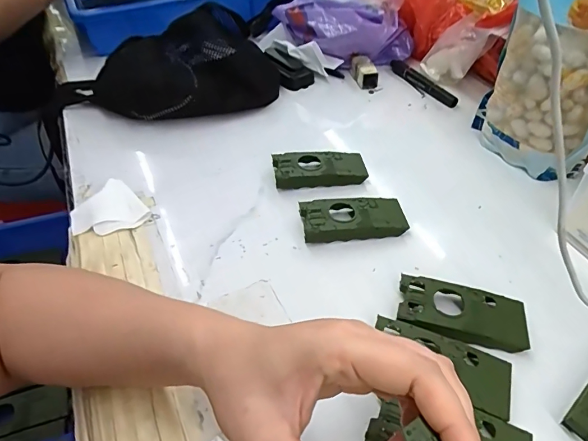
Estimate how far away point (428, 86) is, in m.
0.641
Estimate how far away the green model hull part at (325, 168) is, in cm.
47.7
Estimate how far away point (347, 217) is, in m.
0.411
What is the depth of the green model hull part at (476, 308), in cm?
34.6
